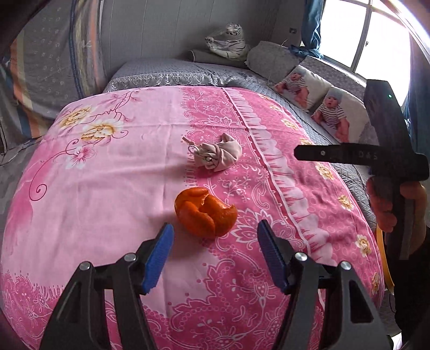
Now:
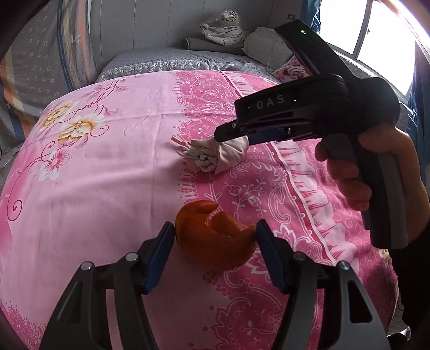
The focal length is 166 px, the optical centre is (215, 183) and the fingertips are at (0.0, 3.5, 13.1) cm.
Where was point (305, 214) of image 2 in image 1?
[282, 204]
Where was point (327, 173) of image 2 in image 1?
[305, 175]
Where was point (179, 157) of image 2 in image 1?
[186, 157]
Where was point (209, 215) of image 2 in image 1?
[201, 198]
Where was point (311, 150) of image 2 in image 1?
[293, 156]
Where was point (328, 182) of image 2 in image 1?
[305, 182]
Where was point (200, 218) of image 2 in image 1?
[193, 200]
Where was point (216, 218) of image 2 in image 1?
[205, 200]
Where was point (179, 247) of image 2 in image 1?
[178, 219]
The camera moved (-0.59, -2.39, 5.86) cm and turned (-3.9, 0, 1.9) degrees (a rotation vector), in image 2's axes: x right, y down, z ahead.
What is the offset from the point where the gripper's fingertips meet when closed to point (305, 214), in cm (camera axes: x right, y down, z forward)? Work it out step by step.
Match in image 1: (282, 204)
Lens distortion: too large to triangulate
Estimated depth: about 16.8 cm
Right of the camera: about 10.4 cm
Down from the camera: about 3.6 cm
From the fingertips = (right, down, depth) - fingertips = (10.4, 3.6, 16.8) - (0.0, 3.5, 13.1) = (10.4, 0.1, 3.7) cm
Between the fingers? no
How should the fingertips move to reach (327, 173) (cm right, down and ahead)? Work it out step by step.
Match in image 1: (305, 175)
Lens distortion: too large to triangulate
Estimated depth: about 21.0 cm
Right of the camera: about 17.1 cm
Down from the camera: about -1.5 cm
From the fingertips = (right, down, depth) - fingertips = (17.1, -1.5, 21.0) - (0.0, 3.5, 13.1) = (17.1, -5.0, 7.9) cm
Between the fingers? no
